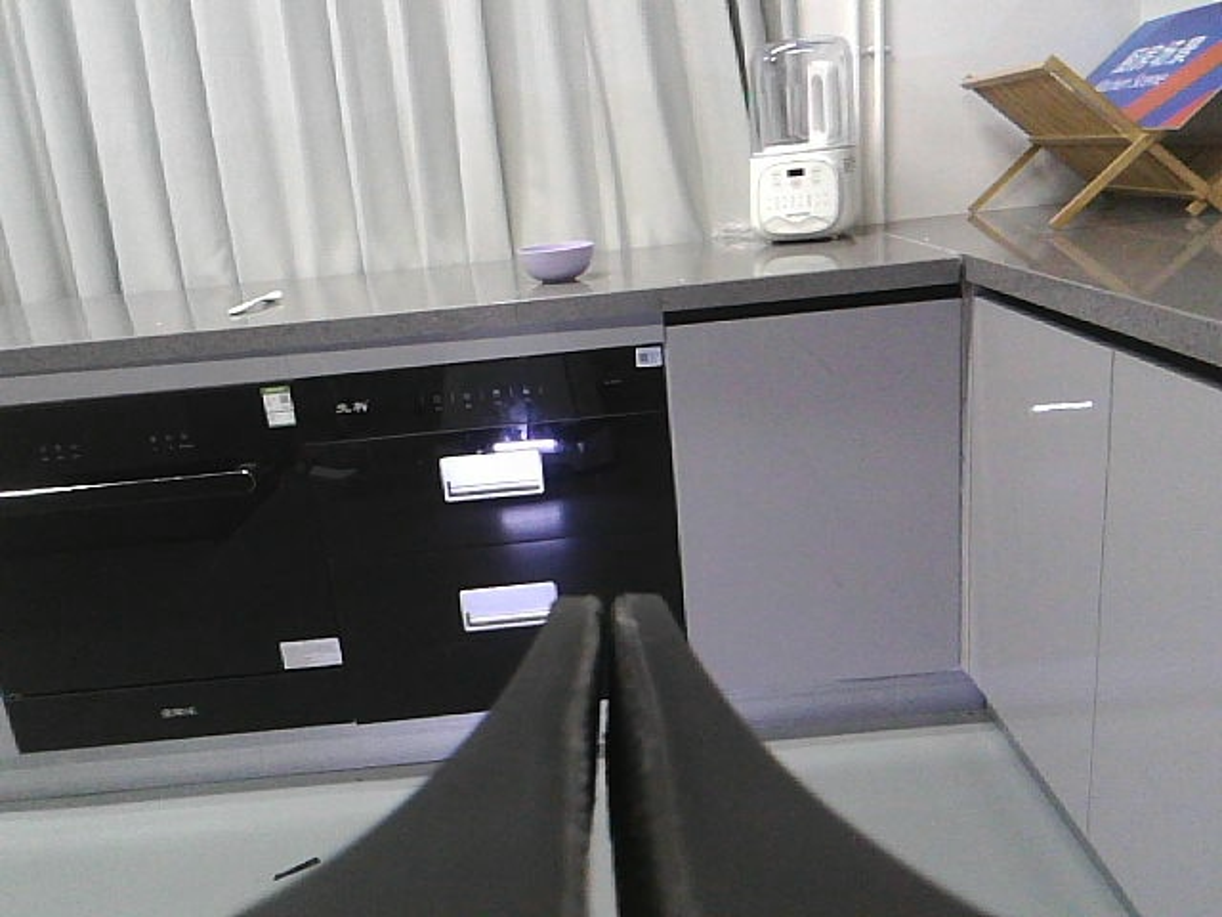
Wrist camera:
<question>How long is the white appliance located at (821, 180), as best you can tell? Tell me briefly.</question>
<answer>0.35 m.</answer>
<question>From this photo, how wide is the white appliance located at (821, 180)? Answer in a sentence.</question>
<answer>It's about 0.19 m across.</answer>
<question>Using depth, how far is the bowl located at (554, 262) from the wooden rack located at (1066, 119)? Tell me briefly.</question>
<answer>Roughly 0.87 m in a straight line.</answer>
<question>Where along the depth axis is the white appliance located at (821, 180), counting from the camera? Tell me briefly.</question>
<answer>1.71 m.</answer>
